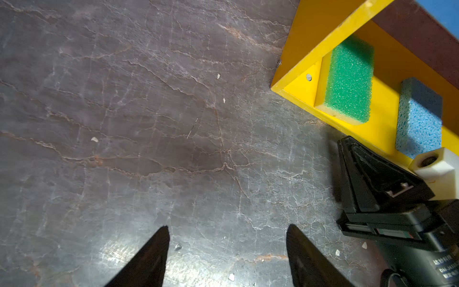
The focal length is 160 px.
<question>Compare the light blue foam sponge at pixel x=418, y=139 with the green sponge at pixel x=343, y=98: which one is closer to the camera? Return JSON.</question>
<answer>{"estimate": "green sponge"}</answer>
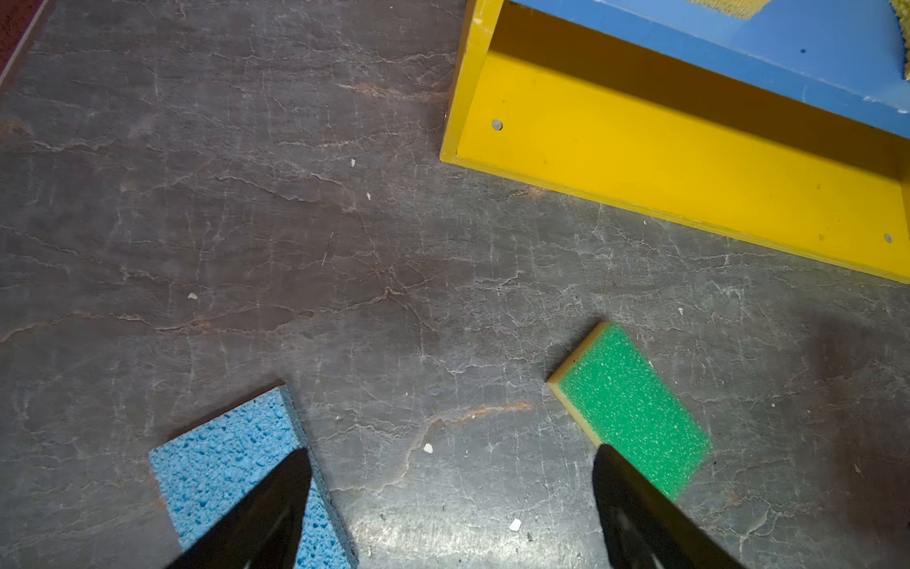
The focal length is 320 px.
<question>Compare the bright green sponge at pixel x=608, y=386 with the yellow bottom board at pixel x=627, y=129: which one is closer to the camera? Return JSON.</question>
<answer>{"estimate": "bright green sponge"}</answer>
